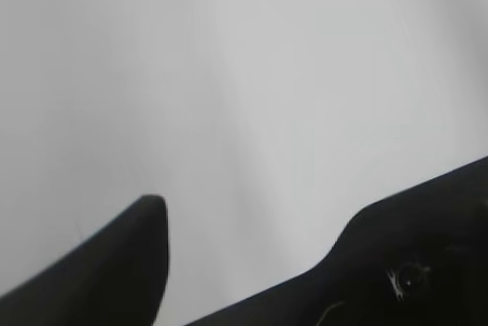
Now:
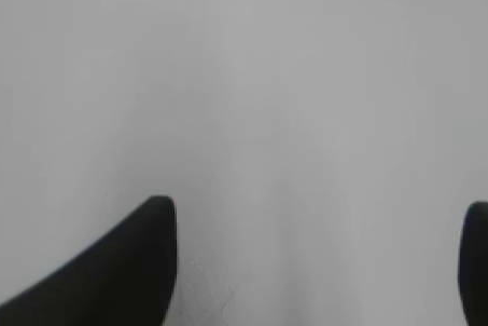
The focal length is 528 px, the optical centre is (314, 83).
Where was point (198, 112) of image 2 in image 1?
[60, 64]
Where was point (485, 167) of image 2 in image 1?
[350, 68]
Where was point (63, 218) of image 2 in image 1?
out of view
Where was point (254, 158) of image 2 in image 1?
[130, 101]
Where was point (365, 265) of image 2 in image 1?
[254, 181]
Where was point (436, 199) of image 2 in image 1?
[310, 107]
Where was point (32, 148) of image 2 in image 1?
out of view
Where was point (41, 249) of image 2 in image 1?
out of view
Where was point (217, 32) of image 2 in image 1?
out of view
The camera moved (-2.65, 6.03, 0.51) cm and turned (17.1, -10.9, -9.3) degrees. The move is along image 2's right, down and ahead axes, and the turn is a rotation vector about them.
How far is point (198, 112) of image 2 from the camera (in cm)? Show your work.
Match in image 1: (60, 64)
Lens distortion: small
Without the rotation = (60, 64) rotated by (-17.1, 10.9, 9.3) degrees = (164, 189)
Disparity in y = 189 - 112 = 77 px
Pixels from centre = 189 - 83 = 106 px
Depth = (focal length * move down - pixels from centre * move ahead) / disparity = (528 * 6.03 - 106 * 0.51) / 77 = (3183.84 - 54.06) / 77 = 3129.78 / 77 = 40.6 cm
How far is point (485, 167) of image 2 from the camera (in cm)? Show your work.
Match in image 1: (350, 68)
Lens distortion: small
Without the rotation = (350, 68) rotated by (-17.1, 10.9, 9.3) degrees = (446, 246)
Disparity in y = 246 - 167 = 79 px
Pixels from centre = 246 - 83 = 163 px
Depth = (focal length * move down - pixels from centre * move ahead) / disparity = (528 * 6.03 - 163 * 0.51) / 79 = (3183.84 - 83.13) / 79 = 3100.71 / 79 = 39.2 cm
